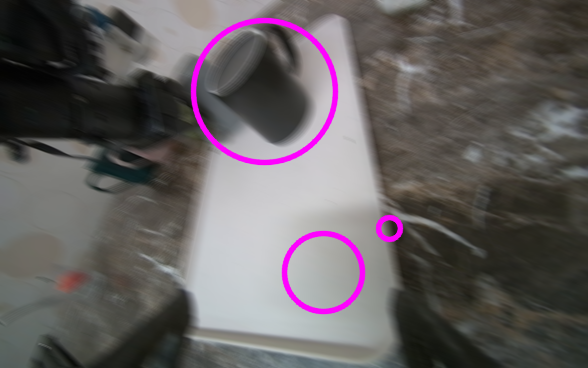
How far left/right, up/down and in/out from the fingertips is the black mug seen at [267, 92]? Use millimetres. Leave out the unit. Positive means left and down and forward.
[+26, -69, +174]
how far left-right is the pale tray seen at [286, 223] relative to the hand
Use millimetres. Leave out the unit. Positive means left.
+6
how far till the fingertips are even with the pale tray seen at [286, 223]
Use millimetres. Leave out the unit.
120
